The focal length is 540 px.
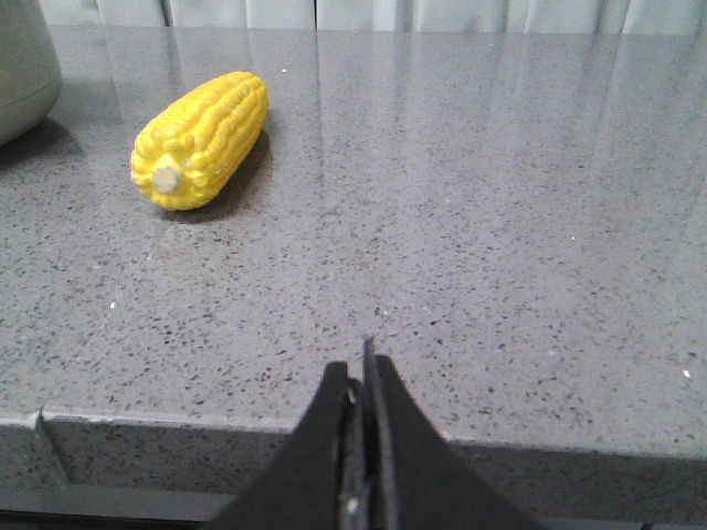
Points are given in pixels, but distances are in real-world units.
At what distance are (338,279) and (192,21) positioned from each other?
61.2 centimetres

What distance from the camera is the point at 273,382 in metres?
0.19

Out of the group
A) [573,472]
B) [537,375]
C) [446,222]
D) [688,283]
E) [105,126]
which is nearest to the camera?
[573,472]

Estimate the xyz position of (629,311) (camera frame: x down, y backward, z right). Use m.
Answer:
(0.025, -0.227, 0.116)

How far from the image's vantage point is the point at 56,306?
0.752 ft

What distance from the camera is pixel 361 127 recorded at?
410 millimetres

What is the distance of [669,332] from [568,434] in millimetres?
74

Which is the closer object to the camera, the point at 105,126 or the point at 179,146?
the point at 179,146

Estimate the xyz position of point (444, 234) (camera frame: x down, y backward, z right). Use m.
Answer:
(-0.009, -0.279, 0.049)

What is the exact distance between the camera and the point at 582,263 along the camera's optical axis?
0.844ft

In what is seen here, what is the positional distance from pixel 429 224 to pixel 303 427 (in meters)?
0.21

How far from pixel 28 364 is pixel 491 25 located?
66.5 centimetres

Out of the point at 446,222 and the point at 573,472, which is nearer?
the point at 573,472

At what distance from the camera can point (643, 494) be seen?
0.18 m

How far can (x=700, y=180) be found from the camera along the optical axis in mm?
333

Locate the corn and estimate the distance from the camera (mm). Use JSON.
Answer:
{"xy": [201, 139], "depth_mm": 274}

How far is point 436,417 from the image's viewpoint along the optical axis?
0.591ft

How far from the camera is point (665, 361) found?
20.3cm
